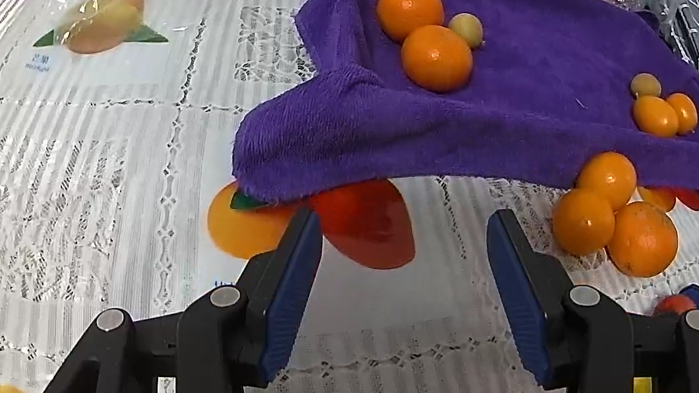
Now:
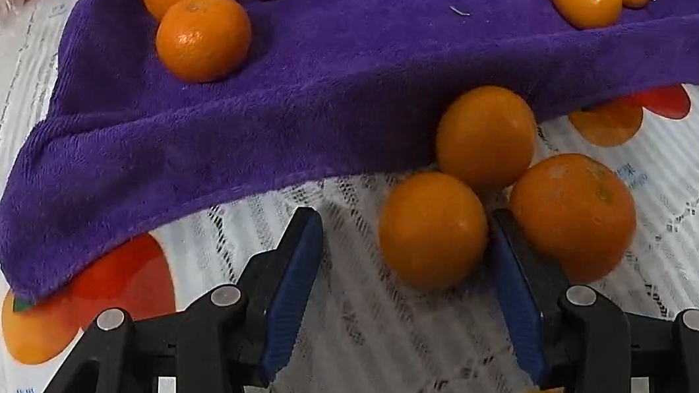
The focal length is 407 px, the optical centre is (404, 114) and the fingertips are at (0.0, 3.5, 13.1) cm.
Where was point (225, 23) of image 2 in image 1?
[463, 56]
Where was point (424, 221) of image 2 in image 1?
[589, 212]
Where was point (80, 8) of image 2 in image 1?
out of view
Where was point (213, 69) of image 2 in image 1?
[447, 84]
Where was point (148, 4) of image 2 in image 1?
[383, 13]
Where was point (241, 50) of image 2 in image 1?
[464, 78]
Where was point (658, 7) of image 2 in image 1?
[696, 137]
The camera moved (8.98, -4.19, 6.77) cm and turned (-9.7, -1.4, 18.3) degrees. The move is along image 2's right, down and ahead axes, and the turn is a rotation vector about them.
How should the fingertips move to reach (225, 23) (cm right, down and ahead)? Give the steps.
In image 1: (463, 56)
Lens distortion: too large to triangulate
Depth ≈ 14.4 cm
Right of the camera ≈ -6.9 cm
Down from the camera ≈ -3.5 cm
Offset = (right, down, depth) - fingertips = (-6.9, -3.5, 14.4) - (0.0, 3.5, 13.1) = (-6.9, -7.0, 1.3) cm
Between the fingers? no
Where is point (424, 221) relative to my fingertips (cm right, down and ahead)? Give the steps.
In image 1: (589, 212)
Lens distortion: too large to triangulate
Depth ≈ 10.2 cm
Right of the camera = (x - centre x) × depth / focal length = (424 - 404) × 10.2 / 407 = 0.5 cm
Down from the camera = (y - centre y) × depth / focal length = (221 - 114) × 10.2 / 407 = 2.7 cm
Offset = (right, down, depth) - fingertips = (0.5, 2.7, 10.2) - (0.0, 3.5, 13.1) = (0.5, -0.8, -2.9) cm
Between the fingers? maybe
